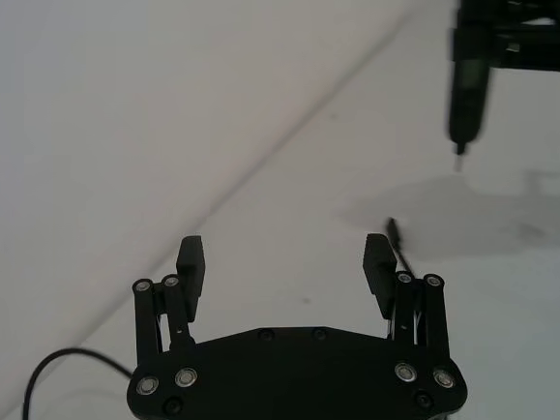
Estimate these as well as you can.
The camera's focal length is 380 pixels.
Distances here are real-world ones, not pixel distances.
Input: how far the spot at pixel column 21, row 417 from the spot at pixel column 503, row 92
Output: approx. 60.6 centimetres
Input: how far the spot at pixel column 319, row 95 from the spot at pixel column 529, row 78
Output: approx. 27.4 centimetres
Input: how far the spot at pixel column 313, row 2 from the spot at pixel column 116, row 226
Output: approx. 40.2 centimetres
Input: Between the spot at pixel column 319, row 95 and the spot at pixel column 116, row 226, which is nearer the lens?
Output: the spot at pixel column 116, row 226
